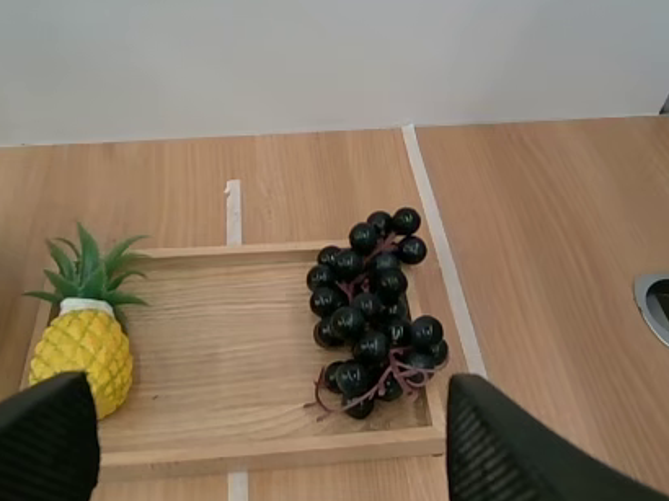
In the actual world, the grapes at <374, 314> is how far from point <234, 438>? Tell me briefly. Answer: A straight line from the grapes at <374, 314> to point <234, 438> would be 116 millimetres long.
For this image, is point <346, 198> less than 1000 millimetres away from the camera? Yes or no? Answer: Yes
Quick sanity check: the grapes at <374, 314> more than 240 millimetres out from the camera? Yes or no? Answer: Yes
